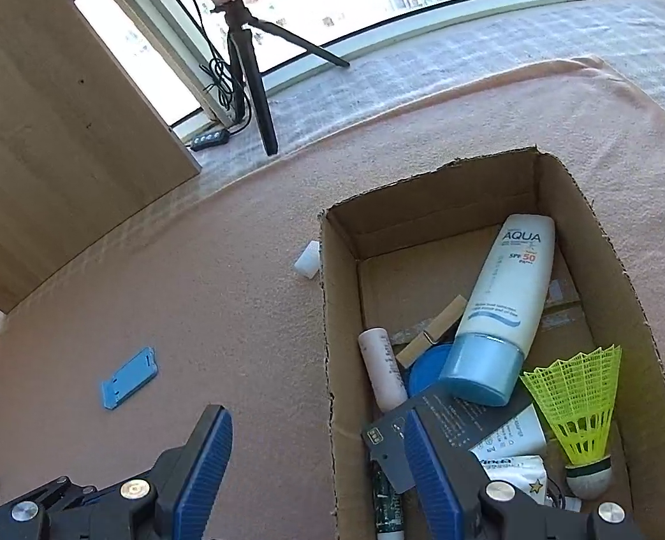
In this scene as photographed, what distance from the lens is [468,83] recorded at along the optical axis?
38.1 centimetres

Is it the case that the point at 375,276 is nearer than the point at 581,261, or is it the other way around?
the point at 581,261

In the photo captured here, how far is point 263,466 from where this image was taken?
251 mm

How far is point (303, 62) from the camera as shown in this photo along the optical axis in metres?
0.528

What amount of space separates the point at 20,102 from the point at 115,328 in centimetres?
34.0

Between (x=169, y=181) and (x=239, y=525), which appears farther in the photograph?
(x=169, y=181)

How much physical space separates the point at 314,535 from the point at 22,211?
60.2cm

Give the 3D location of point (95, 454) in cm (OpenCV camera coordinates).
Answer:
(-24.3, 18.3, 31.6)

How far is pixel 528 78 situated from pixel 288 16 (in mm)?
343

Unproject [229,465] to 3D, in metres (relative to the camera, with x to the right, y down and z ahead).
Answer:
(-0.076, 0.145, 0.260)

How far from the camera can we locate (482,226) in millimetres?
278

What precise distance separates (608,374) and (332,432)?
5.73 inches

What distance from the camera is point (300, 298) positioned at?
0.318 metres

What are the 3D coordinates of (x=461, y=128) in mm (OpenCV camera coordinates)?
(125, -139, 352)

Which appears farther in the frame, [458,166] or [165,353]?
[165,353]

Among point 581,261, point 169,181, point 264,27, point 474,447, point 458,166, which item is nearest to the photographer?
point 474,447

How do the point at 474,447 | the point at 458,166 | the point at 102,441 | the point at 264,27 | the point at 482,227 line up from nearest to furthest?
the point at 474,447
the point at 458,166
the point at 482,227
the point at 102,441
the point at 264,27

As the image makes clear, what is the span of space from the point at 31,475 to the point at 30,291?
372 millimetres

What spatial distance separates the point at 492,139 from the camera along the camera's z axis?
0.331 metres

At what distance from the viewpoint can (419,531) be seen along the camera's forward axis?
18.7 centimetres

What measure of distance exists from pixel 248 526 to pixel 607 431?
0.238m

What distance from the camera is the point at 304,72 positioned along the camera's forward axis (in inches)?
20.51

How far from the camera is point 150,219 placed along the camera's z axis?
1.617 ft
